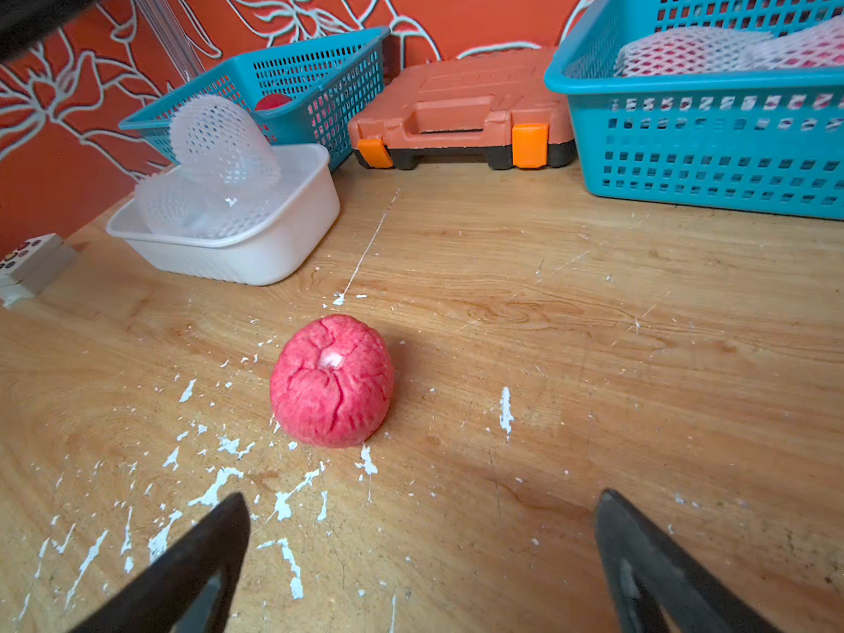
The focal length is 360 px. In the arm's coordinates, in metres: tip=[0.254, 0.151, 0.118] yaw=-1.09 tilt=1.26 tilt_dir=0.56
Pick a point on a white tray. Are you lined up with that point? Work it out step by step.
White tray: pixel (256, 256)
Where the gripper would land if lowered vertically: (474, 588)
Error right in the picture ≈ -0.175 m
Error up in the picture ≈ 0.228 m
Picture right, in the arm's axes = (cos(yaw), sin(yaw)) = (cos(-1.09), sin(-1.09)) = (0.462, -0.887)
Picture up, in the arm's axes = (-sin(yaw), cos(yaw)) = (0.887, 0.462)
Move = error right × picture right + error up × picture up = -0.175 × (0.462, -0.887) + 0.228 × (0.887, 0.462) = (0.121, 0.261) m
Goal = tip + move = (0.254, 0.151) + (0.121, 0.261) = (0.375, 0.412) m
Distance to move = √(0.121² + 0.261²) = 0.288 m
Lined up (within 0.02 m)? 0.288 ≥ 0.02, so no
